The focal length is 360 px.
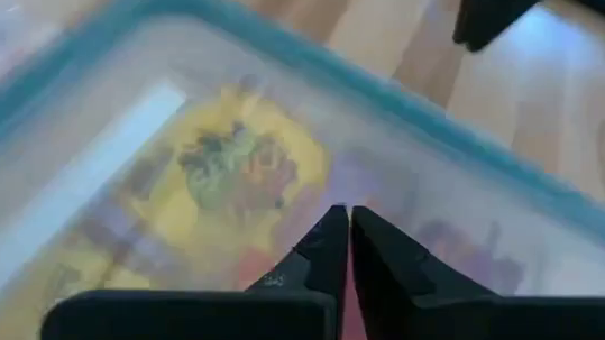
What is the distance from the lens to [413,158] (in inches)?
8.85

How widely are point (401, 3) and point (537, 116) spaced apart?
142 millimetres

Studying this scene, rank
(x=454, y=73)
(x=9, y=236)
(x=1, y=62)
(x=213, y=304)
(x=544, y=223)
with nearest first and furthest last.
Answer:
(x=213, y=304), (x=9, y=236), (x=1, y=62), (x=544, y=223), (x=454, y=73)

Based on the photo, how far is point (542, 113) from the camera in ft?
0.911

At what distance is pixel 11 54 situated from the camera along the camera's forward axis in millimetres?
200

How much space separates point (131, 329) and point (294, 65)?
0.729 ft

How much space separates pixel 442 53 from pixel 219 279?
23.6 centimetres

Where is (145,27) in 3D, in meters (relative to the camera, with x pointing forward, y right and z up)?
(0.228, -0.099, 0.090)

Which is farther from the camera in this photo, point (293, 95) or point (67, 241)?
point (293, 95)

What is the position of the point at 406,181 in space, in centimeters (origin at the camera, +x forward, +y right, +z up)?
(21.6, 6.3, -0.7)

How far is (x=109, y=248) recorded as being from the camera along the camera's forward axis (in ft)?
0.540

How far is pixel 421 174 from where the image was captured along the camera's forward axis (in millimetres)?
220

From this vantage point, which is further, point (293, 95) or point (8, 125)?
point (293, 95)

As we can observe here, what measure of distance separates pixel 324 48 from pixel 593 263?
224 millimetres

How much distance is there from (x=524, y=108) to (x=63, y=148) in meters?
0.308

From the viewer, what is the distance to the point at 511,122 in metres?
0.265

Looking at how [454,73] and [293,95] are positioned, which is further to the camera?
[454,73]

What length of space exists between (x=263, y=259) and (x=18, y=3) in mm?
208

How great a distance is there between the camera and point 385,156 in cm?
22.1

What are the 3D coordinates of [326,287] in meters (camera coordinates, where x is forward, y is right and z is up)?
(0.061, 0.004, -0.020)

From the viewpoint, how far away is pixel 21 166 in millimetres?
173

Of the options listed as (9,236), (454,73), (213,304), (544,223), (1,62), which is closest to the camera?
(213,304)

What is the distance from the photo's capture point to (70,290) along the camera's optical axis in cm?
15.5
